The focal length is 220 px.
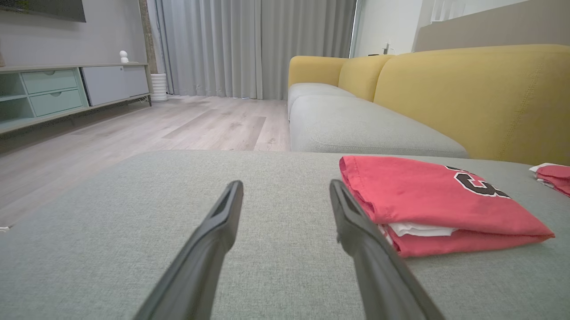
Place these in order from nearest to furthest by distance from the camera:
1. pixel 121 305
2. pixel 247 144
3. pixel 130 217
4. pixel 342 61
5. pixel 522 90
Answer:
1. pixel 121 305
2. pixel 130 217
3. pixel 522 90
4. pixel 247 144
5. pixel 342 61

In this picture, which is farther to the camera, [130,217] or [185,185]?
[185,185]

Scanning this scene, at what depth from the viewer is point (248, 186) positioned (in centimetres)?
32.4

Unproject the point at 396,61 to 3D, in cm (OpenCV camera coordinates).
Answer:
(70.8, -68.0, 135.3)

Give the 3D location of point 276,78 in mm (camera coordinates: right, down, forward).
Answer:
(-136, -1475, 3528)

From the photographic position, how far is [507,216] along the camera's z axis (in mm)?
234

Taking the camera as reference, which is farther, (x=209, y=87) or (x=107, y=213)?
(x=209, y=87)

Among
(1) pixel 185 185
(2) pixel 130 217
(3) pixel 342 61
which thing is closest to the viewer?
(2) pixel 130 217

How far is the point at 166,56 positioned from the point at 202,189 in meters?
3.985

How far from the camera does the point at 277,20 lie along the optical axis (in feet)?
10.501

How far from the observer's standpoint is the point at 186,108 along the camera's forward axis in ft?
8.784

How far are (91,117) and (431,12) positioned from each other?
308.2 cm

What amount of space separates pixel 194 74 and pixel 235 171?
3.759 m

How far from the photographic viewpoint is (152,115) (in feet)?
7.377

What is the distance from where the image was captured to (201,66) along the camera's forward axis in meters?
3.458

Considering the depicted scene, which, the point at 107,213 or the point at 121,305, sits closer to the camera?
the point at 121,305

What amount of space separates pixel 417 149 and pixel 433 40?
1.270 meters

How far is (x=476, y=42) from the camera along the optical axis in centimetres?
107.9

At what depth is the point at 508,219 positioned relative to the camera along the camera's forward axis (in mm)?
231

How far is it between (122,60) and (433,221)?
3257 mm

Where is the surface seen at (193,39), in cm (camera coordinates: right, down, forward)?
(-141.1, -199.9, 330.4)

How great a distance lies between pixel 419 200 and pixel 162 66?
13.542ft

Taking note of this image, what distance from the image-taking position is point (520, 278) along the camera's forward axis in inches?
7.81
